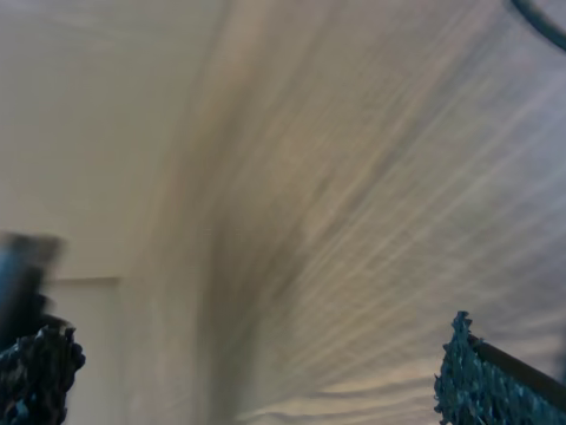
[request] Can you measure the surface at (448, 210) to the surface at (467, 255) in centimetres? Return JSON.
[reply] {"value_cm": 2.2}
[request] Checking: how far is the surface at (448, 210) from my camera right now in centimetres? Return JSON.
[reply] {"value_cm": 18.2}
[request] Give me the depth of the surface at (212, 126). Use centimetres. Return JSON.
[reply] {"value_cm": 43.0}
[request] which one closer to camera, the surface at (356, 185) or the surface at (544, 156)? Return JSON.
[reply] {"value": "surface at (544, 156)"}
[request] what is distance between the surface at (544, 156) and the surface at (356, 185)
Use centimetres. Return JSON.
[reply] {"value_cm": 10.1}
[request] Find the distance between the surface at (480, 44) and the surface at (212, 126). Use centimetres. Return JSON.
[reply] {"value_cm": 30.9}
